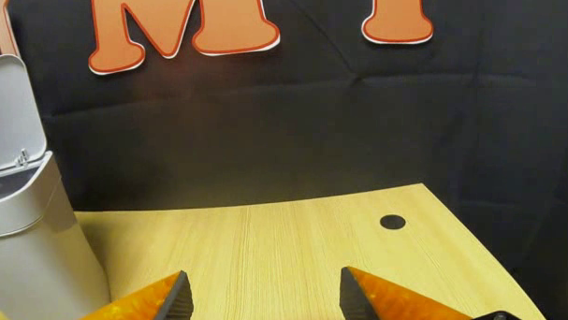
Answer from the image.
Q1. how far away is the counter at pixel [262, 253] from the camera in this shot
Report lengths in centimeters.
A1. 51.9

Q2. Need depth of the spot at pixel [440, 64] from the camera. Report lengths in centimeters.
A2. 48.3

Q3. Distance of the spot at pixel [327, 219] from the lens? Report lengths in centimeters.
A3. 59.0

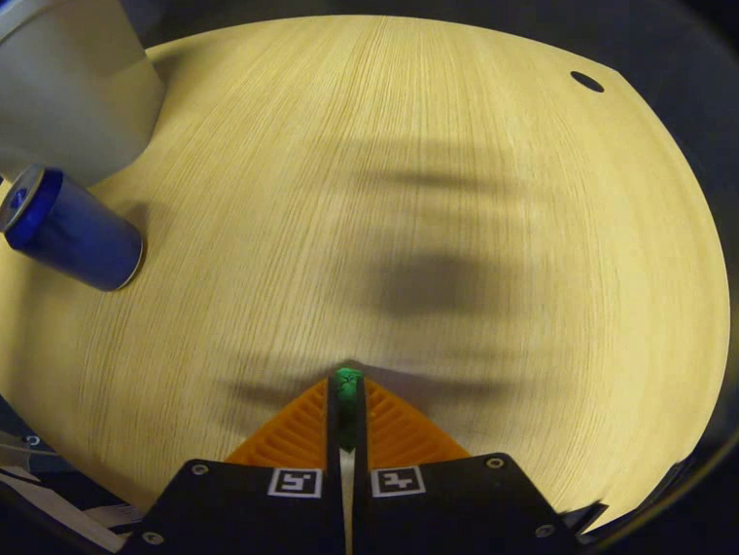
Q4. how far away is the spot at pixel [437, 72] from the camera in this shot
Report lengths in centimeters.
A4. 24.5

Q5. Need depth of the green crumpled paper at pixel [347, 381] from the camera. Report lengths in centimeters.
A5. 13.4

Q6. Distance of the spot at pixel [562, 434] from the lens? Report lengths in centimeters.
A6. 14.8

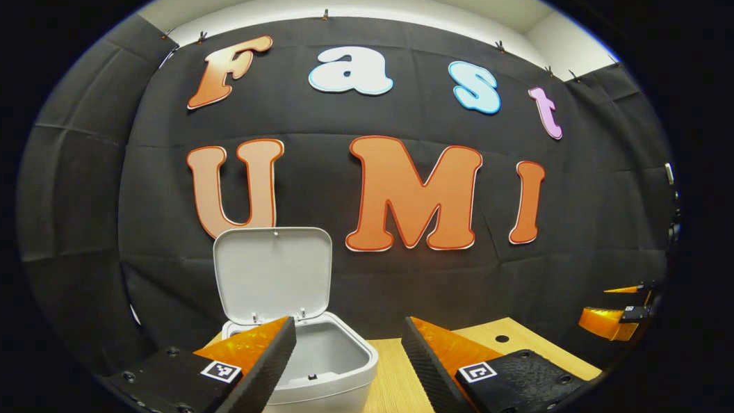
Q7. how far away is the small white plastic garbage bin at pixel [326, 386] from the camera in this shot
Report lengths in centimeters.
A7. 18.9

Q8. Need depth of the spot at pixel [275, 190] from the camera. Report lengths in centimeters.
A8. 51.7

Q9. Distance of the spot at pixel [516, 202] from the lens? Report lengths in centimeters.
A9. 61.6

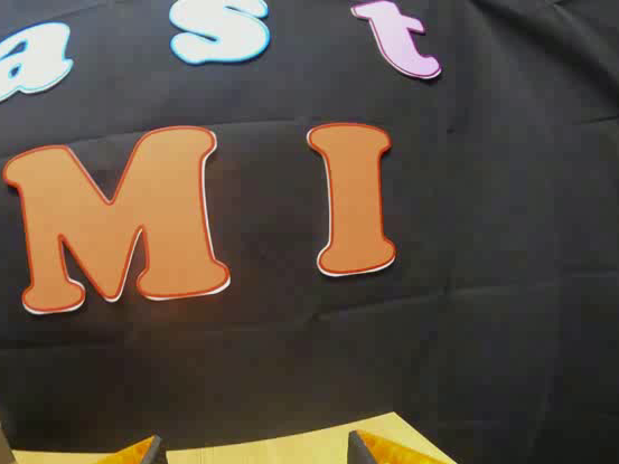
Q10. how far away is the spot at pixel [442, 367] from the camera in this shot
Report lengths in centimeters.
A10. 75.3

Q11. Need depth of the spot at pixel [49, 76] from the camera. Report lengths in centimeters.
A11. 48.1

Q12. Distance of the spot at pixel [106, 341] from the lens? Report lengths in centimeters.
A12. 52.8

